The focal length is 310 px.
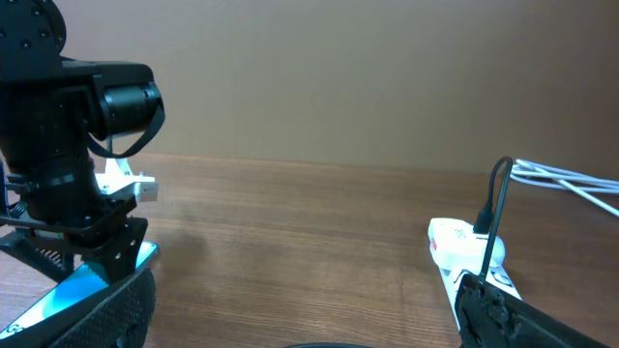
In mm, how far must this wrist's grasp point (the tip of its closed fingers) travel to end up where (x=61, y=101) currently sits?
243

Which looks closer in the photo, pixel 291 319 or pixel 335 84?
pixel 291 319

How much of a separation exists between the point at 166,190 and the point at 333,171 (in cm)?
30.0

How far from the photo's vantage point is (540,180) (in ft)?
1.87

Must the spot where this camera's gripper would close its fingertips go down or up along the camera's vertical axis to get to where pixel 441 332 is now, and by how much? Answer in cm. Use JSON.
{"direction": "down", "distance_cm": 11.5}

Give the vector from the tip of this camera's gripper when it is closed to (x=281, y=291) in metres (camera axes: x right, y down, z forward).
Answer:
(-0.026, 0.092, 0.240)

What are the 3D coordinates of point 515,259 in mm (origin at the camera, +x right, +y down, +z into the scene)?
(259, 107, 385)

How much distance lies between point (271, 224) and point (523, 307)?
0.39 metres

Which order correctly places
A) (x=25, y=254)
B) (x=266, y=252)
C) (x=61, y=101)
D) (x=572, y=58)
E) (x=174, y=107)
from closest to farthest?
(x=61, y=101)
(x=25, y=254)
(x=266, y=252)
(x=572, y=58)
(x=174, y=107)

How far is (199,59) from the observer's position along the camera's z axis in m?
0.58

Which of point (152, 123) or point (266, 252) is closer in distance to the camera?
point (152, 123)

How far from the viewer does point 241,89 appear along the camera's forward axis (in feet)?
1.95

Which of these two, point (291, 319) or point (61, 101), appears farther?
point (291, 319)

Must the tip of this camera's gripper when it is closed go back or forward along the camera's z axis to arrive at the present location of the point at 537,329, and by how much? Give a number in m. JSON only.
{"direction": "back", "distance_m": 0.031}

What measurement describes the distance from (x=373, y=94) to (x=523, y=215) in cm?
31.0

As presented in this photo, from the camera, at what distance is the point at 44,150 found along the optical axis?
0.750ft

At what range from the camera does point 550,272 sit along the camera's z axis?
14.36 inches

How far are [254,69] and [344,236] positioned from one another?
0.35 meters

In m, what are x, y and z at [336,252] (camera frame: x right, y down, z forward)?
(0.037, 0.100, 0.393)

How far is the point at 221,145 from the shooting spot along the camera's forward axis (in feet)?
2.14

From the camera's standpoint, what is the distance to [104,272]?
0.890ft

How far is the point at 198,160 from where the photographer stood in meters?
0.64

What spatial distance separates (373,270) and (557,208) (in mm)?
350

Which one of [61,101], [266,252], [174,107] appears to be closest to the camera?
[61,101]

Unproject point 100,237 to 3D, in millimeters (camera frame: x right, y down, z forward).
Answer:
(-175, 54, 264)

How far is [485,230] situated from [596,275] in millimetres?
158

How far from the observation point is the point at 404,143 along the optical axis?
0.60 m
